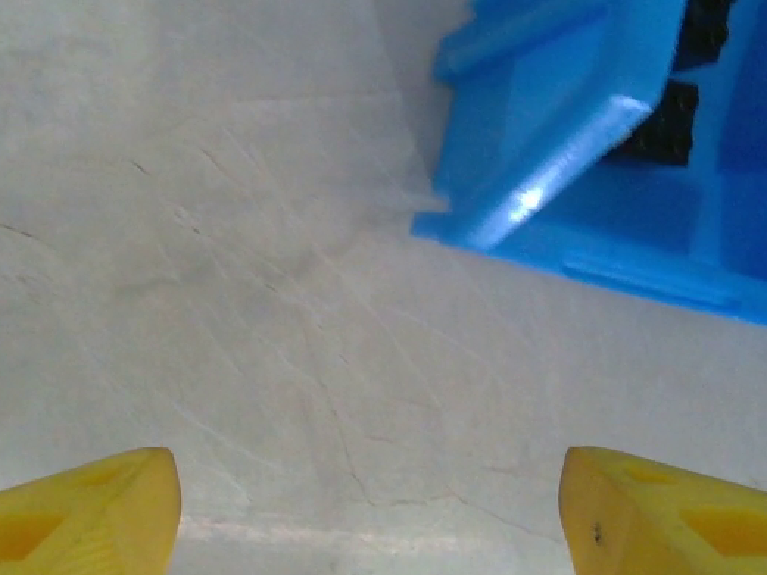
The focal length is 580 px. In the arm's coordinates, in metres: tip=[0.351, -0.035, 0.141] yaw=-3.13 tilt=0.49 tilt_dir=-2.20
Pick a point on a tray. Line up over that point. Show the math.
Tray: at (535, 187)
Going straight down, the gripper lands at: (263, 339)
Error right in the image ≈ 0.054 m
Error up in the image ≈ 0.049 m
Image right, in the arm's axes = (cos(yaw), sin(yaw)) = (cos(-3.13), sin(-3.13)) = (-1.000, -0.012)
Image up, in the arm's axes = (-sin(yaw), cos(yaw)) = (0.012, -1.000)
Move = error right × image right + error up × image up = 0.054 × (-1.000, -0.012) + 0.049 × (0.012, -1.000) = (-0.053, -0.050) m
Goal = tip + move = (0.351, -0.035) + (-0.053, -0.050) = (0.298, -0.085) m
Distance to move = √((-0.053)² + (-0.050)²) = 0.073 m
Lined up before the move (within 0.02 m)? 0.073 ≥ 0.02, so no
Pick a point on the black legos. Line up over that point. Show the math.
Black legos: at (670, 127)
Going straight down, the gripper lands at: (263, 339)
Error right in the image ≈ 0.154 m
Error up in the image ≈ 0.078 m
Image right, in the arm's axes = (cos(yaw), sin(yaw)) = (cos(-3.13), sin(-3.13)) = (-1.000, -0.012)
Image up, in the arm's axes = (-sin(yaw), cos(yaw)) = (0.012, -1.000)
Move = error right × image right + error up × image up = 0.154 × (-1.000, -0.012) + 0.078 × (0.012, -1.000) = (-0.153, -0.080) m
Goal = tip + move = (0.351, -0.035) + (-0.153, -0.080) = (0.198, -0.115) m
Distance to move = √((-0.153)² + (-0.080)²) = 0.173 m
Lined up before the move (within 0.02 m)? 0.173 ≥ 0.02, so no
